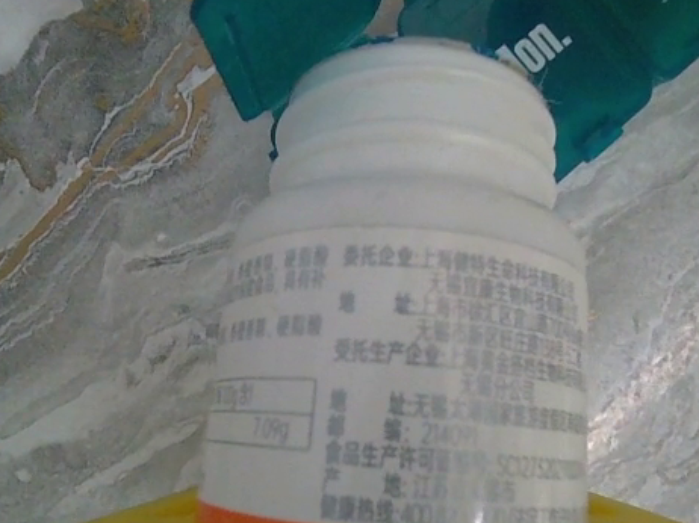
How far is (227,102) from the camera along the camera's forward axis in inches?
4.73

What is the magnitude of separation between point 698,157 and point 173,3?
112mm

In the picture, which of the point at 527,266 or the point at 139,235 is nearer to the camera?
the point at 527,266

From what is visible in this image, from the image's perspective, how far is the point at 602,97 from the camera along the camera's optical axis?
0.10 meters

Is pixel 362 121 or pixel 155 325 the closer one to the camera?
pixel 362 121

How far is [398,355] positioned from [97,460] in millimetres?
87

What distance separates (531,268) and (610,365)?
0.07m

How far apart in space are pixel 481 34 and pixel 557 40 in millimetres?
13

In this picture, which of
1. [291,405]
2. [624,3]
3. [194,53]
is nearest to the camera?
[291,405]

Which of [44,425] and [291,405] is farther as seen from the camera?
[44,425]

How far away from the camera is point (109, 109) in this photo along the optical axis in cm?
11.9

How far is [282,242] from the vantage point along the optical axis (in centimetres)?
6.2

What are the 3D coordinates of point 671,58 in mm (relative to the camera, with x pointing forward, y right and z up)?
(101, 55, 35)

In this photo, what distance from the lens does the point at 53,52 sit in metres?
0.12

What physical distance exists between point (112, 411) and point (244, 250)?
67mm

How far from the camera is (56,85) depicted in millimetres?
119

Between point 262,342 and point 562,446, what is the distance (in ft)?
0.11

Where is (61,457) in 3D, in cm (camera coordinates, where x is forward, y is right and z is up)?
(11.5, -5.6, -3.8)

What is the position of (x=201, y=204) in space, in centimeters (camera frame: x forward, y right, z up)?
(11.9, -2.9, 1.1)

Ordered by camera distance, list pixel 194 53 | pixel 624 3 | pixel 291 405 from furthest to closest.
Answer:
pixel 194 53, pixel 624 3, pixel 291 405

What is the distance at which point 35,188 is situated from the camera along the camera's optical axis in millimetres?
118

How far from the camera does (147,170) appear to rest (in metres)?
0.12

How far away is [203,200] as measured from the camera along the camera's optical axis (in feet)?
0.39
